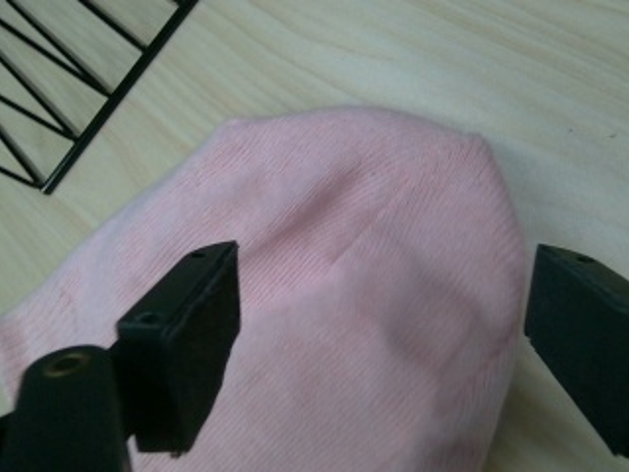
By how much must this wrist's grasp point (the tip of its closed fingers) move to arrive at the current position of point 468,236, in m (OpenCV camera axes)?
(0.033, -0.006, 0.022)

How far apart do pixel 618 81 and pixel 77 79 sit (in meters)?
0.272

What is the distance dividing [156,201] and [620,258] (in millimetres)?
170

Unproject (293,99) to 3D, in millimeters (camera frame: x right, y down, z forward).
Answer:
(-9, -63, 199)

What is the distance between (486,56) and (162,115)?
160 mm

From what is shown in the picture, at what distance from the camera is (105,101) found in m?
0.244

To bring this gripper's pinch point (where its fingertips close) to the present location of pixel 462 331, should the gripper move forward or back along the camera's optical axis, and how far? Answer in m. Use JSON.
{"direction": "forward", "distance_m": 0.021}

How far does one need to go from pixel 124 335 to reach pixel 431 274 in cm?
9.8

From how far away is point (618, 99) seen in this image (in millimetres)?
147

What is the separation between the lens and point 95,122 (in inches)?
9.37

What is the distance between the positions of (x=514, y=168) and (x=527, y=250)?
0.104ft

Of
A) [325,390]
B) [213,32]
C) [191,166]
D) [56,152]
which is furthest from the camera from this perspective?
[56,152]

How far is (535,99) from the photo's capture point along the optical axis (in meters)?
0.158

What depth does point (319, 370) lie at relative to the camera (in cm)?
14.7

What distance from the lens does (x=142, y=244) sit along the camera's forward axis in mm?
171

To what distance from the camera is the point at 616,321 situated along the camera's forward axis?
0.220ft

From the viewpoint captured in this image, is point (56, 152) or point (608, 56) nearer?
point (608, 56)

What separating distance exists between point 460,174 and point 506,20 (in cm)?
8.1

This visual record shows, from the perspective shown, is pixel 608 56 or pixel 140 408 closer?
pixel 140 408

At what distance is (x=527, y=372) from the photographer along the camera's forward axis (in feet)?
0.467

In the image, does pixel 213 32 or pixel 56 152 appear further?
pixel 56 152

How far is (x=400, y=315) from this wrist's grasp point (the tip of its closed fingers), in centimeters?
3.6

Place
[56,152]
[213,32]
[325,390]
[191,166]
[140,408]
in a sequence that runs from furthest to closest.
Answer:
[56,152] > [213,32] > [191,166] > [325,390] > [140,408]

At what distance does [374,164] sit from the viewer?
0.145 meters

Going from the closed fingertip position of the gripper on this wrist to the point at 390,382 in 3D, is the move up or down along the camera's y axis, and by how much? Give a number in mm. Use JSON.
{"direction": "down", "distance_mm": 41}

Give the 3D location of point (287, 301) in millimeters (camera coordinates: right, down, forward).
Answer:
(-9, 24, 156)

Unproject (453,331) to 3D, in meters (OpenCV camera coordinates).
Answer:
(0.044, 0.031, 0.134)
